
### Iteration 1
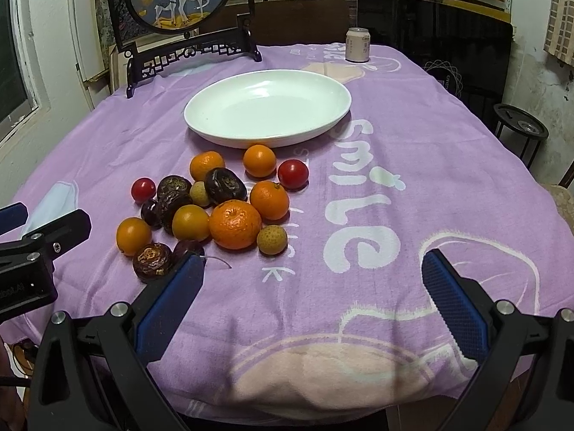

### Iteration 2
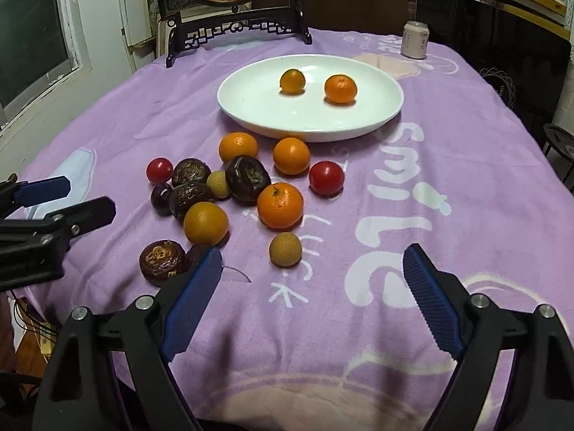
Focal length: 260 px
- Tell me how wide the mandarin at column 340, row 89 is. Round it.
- ~0.04 meters.
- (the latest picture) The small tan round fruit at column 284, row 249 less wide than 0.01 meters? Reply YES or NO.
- NO.
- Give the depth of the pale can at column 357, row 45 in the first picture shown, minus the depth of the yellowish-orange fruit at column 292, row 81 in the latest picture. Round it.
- 0.25 meters.
